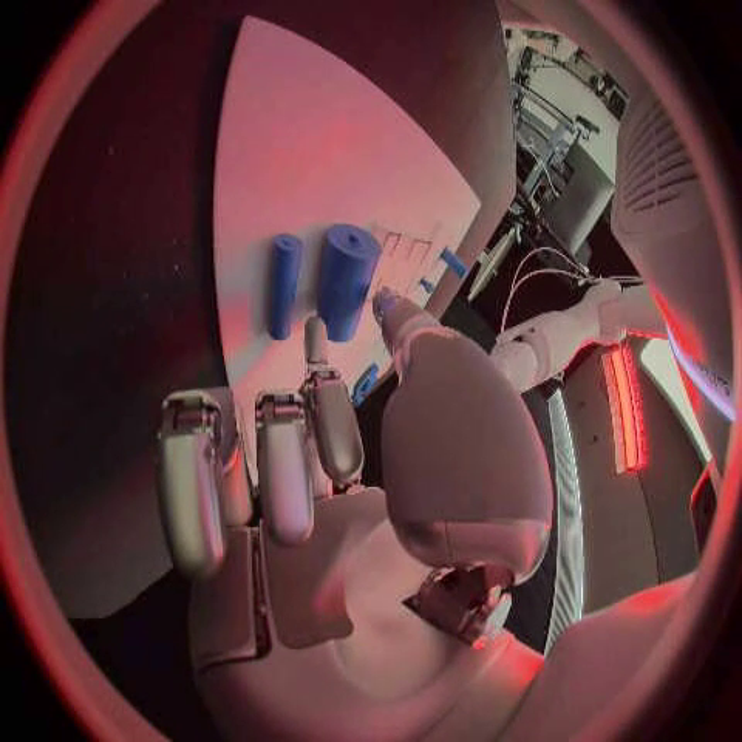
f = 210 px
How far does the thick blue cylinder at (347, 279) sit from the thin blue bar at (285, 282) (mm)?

About 33 mm apart.

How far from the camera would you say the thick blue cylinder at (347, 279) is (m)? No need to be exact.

The camera is 0.11 m from the thick blue cylinder at (347, 279).

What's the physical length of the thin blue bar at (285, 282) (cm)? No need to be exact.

About 5 cm, I think.

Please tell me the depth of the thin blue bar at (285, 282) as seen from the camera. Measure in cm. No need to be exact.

9 cm.

